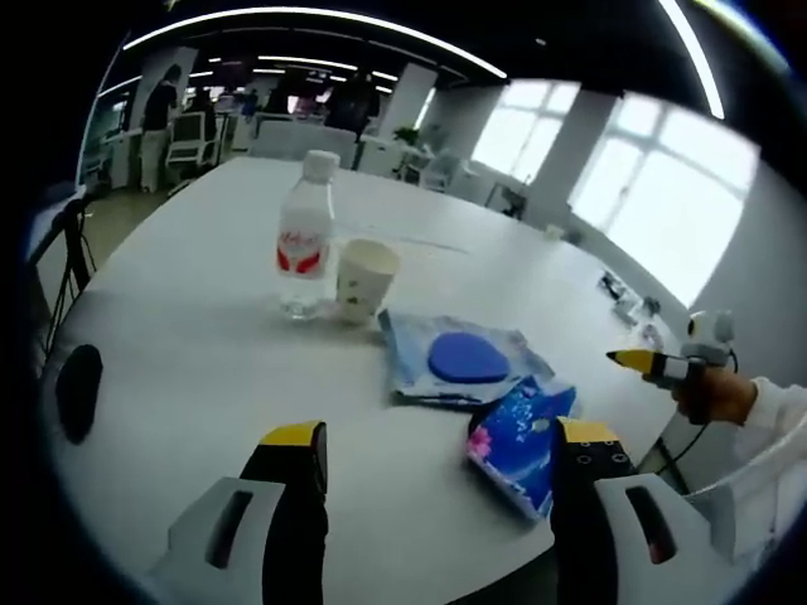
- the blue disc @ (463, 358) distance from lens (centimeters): 31.0
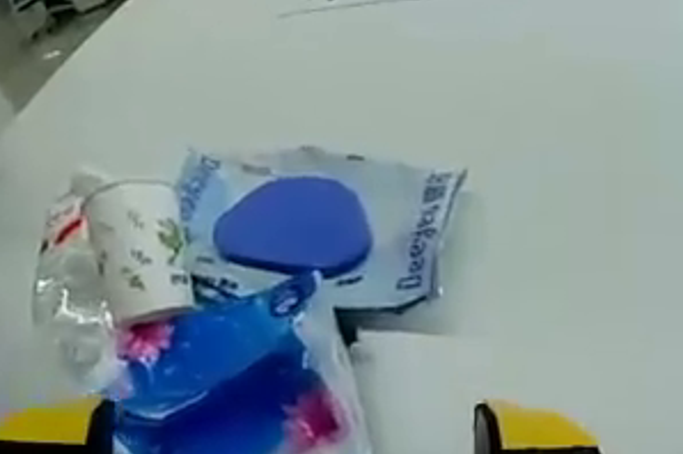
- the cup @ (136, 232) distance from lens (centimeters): 27.4
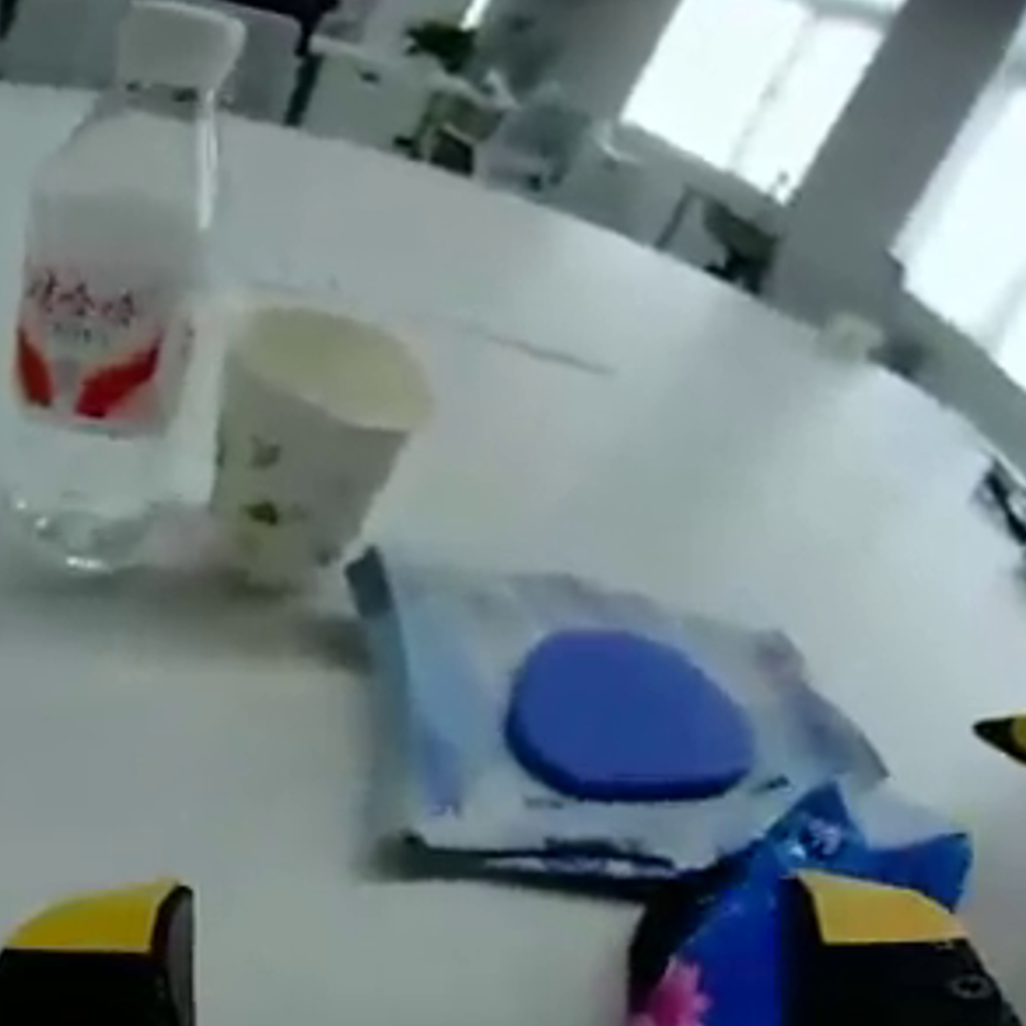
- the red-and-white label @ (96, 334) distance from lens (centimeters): 17.1
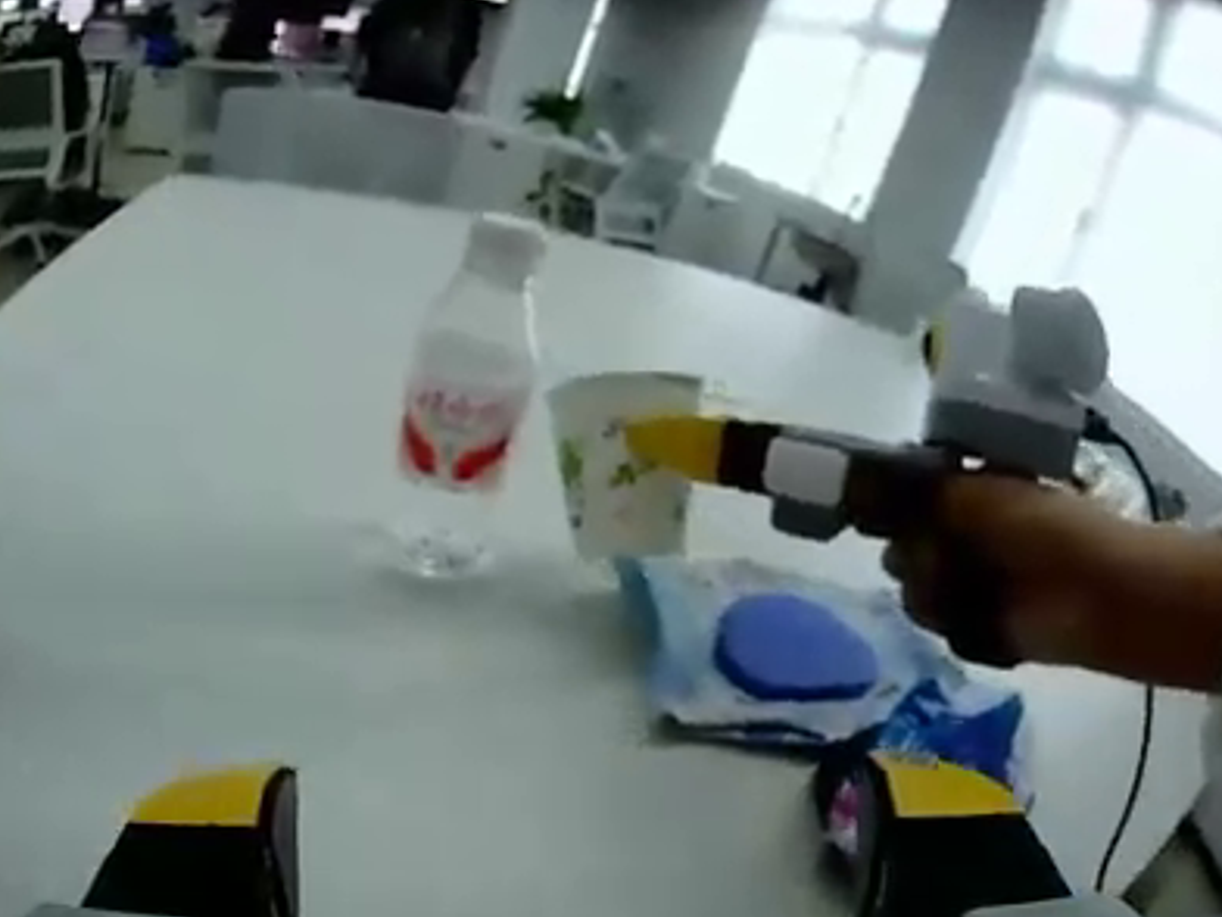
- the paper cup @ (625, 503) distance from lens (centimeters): 29.6
